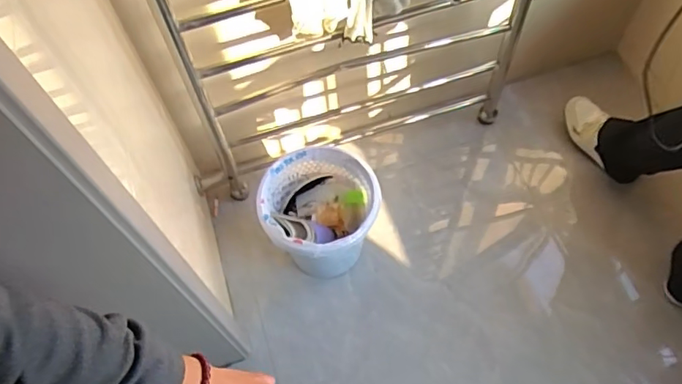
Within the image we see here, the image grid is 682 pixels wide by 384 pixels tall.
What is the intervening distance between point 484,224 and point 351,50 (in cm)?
146.4

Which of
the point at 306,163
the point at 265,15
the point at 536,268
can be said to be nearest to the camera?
the point at 265,15

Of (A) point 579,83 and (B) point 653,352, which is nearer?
(B) point 653,352

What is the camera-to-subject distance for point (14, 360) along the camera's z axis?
1.181ft

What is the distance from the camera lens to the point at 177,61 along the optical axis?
106.1 centimetres

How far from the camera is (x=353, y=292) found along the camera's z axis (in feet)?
4.420

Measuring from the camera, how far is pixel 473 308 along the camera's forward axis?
129.0cm

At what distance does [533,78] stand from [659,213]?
51.9cm

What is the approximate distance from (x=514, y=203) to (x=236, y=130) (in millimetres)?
1446

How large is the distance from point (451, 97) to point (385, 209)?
0.359 m

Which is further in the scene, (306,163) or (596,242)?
(596,242)

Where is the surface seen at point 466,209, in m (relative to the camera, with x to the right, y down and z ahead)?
(0.507, 0.072, 2.189)

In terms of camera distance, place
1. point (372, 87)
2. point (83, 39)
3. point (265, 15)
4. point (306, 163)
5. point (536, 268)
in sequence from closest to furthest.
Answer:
point (83, 39)
point (265, 15)
point (306, 163)
point (372, 87)
point (536, 268)

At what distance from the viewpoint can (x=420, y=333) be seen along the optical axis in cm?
128.7

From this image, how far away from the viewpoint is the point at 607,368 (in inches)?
53.97

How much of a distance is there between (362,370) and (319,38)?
2.502ft

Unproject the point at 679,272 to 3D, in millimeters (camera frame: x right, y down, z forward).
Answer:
(783, 189, 1266)

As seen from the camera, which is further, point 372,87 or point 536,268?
point 536,268

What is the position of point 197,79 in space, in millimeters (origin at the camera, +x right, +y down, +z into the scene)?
(-297, -232, 1104)

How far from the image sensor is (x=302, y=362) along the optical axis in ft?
4.216

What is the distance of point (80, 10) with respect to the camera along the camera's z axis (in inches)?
36.80

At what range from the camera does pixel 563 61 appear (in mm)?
1602

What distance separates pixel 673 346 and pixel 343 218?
0.848m
